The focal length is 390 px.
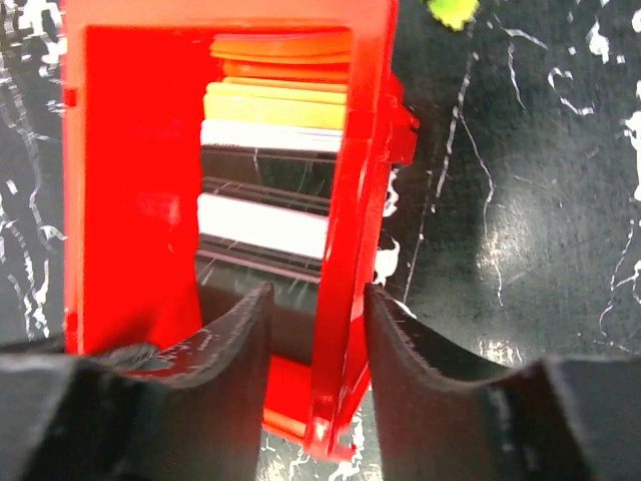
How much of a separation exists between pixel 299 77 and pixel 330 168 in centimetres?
4.1

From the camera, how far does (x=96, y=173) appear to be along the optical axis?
14.7 cm

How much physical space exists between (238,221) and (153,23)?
0.093 metres

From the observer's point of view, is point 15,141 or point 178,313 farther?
point 15,141

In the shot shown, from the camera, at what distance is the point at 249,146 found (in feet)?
0.609

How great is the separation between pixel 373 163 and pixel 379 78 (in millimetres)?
23

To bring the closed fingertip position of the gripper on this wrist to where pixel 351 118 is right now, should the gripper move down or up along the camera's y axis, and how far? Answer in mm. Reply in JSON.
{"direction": "up", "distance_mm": 55}

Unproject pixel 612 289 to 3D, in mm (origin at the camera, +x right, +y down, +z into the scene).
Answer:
(126, 19, 169)

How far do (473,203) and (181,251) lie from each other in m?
0.142

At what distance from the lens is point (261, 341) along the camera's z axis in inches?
4.44

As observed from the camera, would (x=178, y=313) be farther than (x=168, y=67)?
Yes

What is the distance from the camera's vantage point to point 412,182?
0.188 meters

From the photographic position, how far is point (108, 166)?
0.495ft

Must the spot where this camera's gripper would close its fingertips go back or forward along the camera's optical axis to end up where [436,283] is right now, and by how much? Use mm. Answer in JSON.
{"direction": "forward", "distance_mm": 44}

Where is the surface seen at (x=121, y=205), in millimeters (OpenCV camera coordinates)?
(-83, -16, 160)

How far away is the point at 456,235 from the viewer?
186 mm

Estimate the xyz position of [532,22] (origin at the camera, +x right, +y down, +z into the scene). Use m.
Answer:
(0.086, -0.092, 0.160)

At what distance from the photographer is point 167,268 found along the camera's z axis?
19.0cm

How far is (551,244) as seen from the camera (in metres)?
0.173

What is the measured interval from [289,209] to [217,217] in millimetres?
39

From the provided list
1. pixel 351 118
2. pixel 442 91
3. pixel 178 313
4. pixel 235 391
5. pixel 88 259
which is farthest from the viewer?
pixel 178 313

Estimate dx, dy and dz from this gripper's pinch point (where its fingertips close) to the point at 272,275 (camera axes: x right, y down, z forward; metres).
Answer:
(-0.024, -0.004, 0.045)

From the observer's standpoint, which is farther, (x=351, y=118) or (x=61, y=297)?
(x=61, y=297)

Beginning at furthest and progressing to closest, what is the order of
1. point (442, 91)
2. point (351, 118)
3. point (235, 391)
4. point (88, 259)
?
1. point (442, 91)
2. point (88, 259)
3. point (351, 118)
4. point (235, 391)

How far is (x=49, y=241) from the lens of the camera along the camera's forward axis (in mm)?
272

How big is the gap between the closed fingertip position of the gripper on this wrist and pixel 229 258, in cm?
7.1

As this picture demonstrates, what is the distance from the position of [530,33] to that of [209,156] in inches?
5.94
